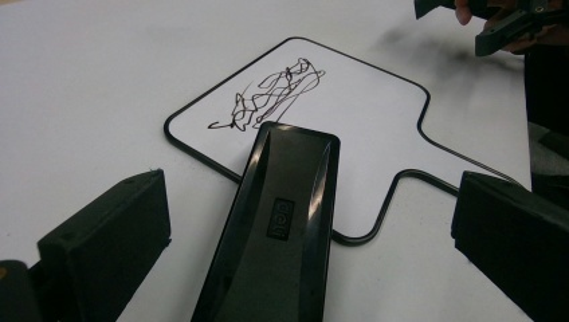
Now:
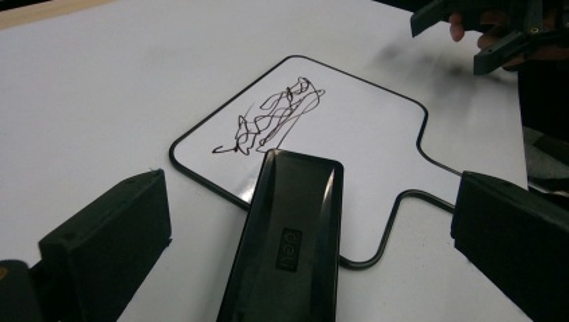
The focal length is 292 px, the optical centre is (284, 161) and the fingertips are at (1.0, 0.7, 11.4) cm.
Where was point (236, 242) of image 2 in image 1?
[227, 211]
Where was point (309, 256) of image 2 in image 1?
[301, 227]
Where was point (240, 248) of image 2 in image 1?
[231, 217]
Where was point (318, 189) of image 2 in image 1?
[313, 162]
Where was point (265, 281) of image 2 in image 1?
[255, 247]
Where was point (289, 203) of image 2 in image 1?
[282, 174]
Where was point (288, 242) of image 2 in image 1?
[280, 211]
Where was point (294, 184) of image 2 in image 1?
[288, 156]
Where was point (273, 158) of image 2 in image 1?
[268, 132]
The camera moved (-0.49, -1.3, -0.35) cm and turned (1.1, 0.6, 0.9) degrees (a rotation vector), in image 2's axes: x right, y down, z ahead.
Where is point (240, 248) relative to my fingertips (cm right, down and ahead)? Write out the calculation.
In image 1: (231, 217)
Lens distortion: small
Without the rotation = (231, 217) rotated by (-1.1, -0.6, -0.9) degrees = (229, 224)
Disparity in y = 224 - 248 = -24 px
Pixels from centre = 224 - 161 = 63 px
Depth = (focal length * move down - pixels from centre * move ahead) / disparity = (292 * (-1.3) - 63 * (-0.35)) / (-24) = (-379.6 - (-22.05)) / (-24) = -357.55 / (-24) = 14.9 cm
Right of the camera = (x - centre x) * depth / focal length = (240 - 284) * 14.9 / 292 = -2.2 cm
Down from the camera = (y - centre y) * depth / focal length = (248 - 161) * 14.9 / 292 = 4.4 cm
Offset = (right, down, depth) - fingertips = (-2.2, 4.4, 14.9) - (1.0, 0.7, 11.4) = (-3.2, 3.7, 3.5) cm
Is that point where the fingertips would close? no
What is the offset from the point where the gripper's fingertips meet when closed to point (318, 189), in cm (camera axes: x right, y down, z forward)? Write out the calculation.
In image 1: (313, 162)
Lens distortion: small
Without the rotation = (313, 162) rotated by (-1.1, -0.6, -0.9) degrees = (310, 167)
Disparity in y = 167 - 189 = -22 px
Pixels from centre = 167 - 161 = 6 px
Depth = (focal length * move down - pixels from centre * move ahead) / disparity = (292 * (-1.3) - 6 * (-0.35)) / (-22) = (-379.6 - (-2.1)) / (-22) = -377.5 / (-22) = 17.2 cm
Right of the camera = (x - centre x) * depth / focal length = (318 - 284) * 17.2 / 292 = 2.0 cm
Down from the camera = (y - centre y) * depth / focal length = (189 - 161) * 17.2 / 292 = 1.6 cm
Offset = (right, down, depth) - fingertips = (2.0, 1.6, 17.2) - (1.0, 0.7, 11.4) = (1.0, 0.9, 5.8) cm
Is that point where the fingertips would close? no
